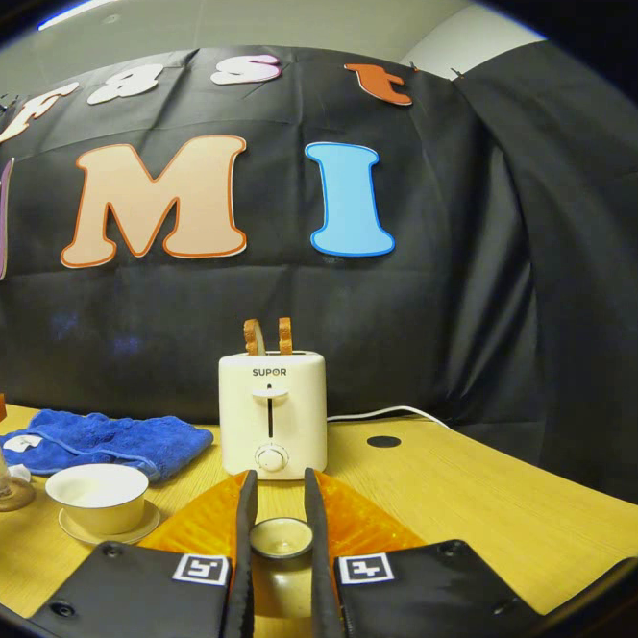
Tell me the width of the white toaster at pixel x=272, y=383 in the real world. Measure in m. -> About 0.128 m across.
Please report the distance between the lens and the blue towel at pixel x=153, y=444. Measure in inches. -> About 14.3 in.
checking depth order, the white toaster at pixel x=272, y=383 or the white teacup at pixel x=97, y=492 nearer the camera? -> Closer: the white teacup
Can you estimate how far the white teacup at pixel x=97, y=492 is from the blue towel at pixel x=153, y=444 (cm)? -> Estimated: 16.4 cm.
